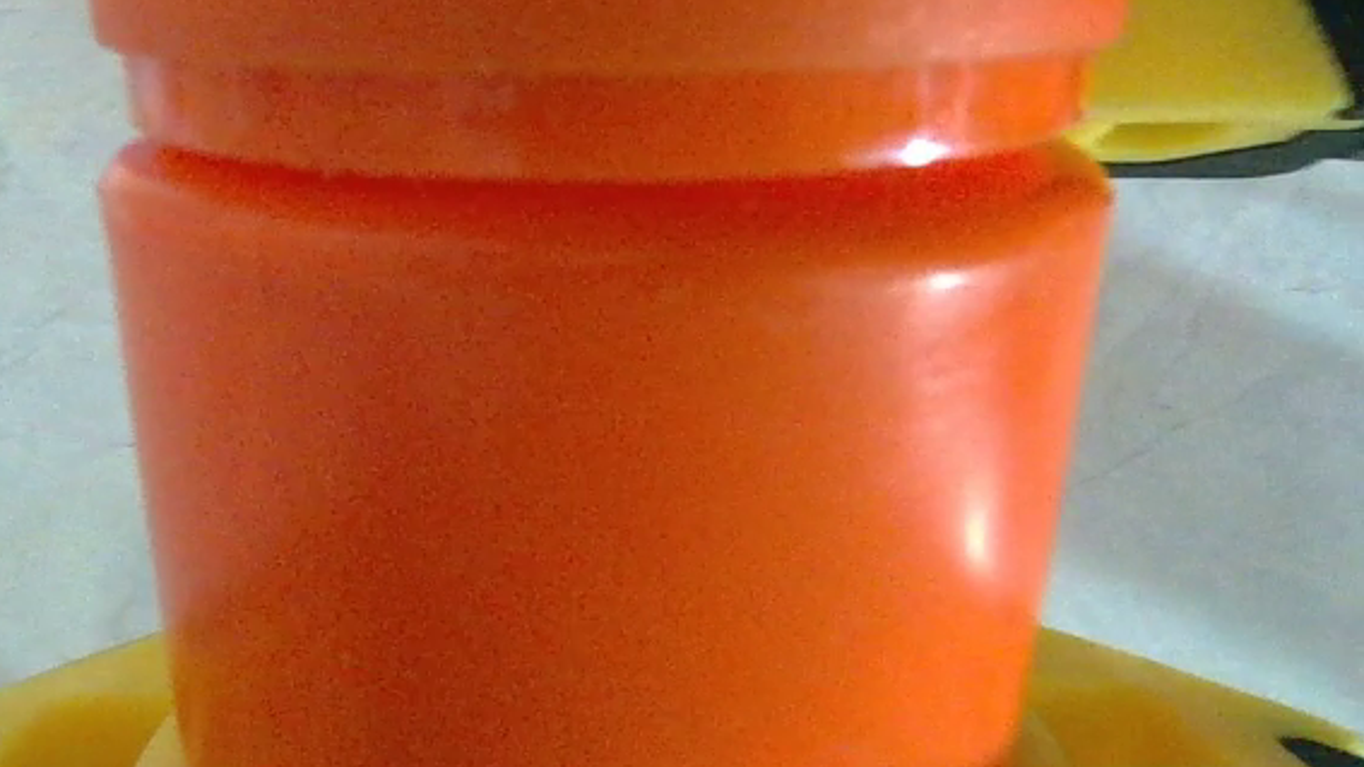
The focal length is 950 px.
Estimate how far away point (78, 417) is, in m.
0.291
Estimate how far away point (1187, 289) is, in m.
0.328
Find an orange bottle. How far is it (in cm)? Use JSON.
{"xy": [607, 224], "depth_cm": 4.6}
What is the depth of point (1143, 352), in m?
0.315
